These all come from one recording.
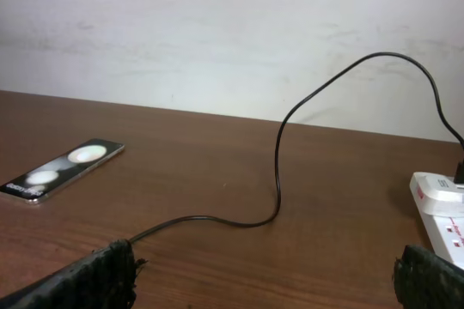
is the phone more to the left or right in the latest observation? left
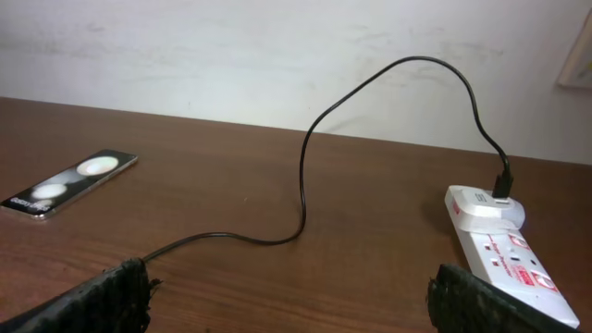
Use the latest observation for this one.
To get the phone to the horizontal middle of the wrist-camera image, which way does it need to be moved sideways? right
